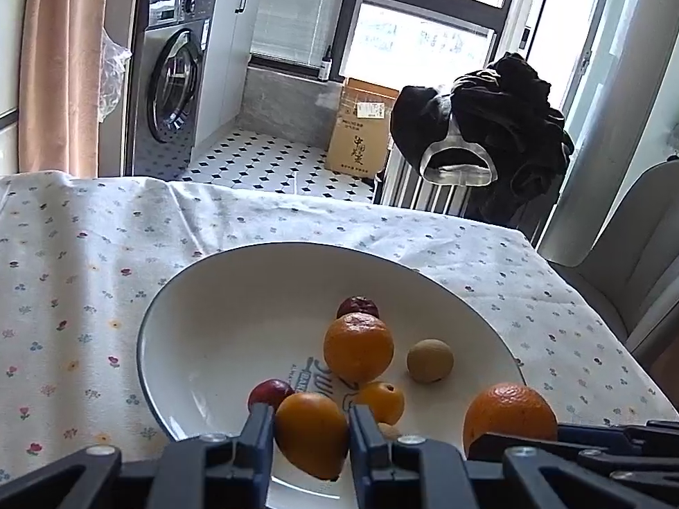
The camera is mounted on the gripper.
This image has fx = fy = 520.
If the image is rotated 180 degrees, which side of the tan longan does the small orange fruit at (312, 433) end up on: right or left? right
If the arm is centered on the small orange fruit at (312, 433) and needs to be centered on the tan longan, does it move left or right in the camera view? right
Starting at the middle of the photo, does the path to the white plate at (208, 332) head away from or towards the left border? towards
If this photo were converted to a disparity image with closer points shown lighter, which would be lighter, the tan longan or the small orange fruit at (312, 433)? the small orange fruit
